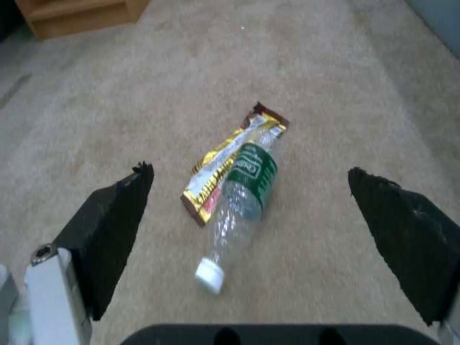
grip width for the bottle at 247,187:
56 mm
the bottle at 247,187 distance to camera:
287 mm
